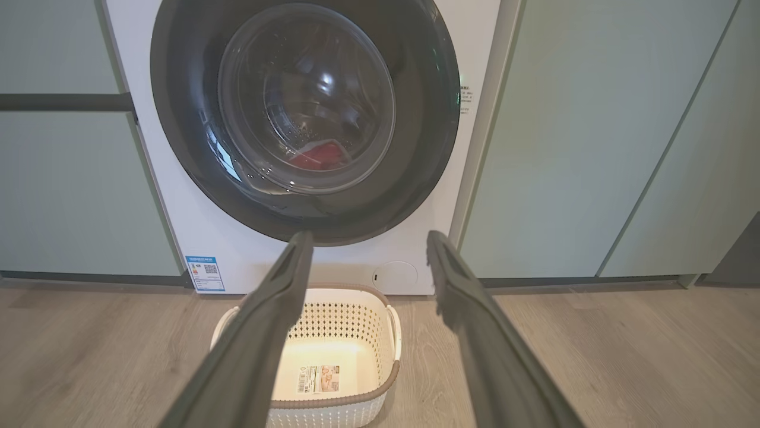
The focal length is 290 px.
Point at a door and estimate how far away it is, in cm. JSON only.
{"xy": [190, 148], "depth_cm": 51.4}
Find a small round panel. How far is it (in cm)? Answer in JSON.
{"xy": [395, 276], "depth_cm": 73.4}
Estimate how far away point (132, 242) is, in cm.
65.0
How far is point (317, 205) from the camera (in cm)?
58.4
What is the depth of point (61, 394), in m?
0.539
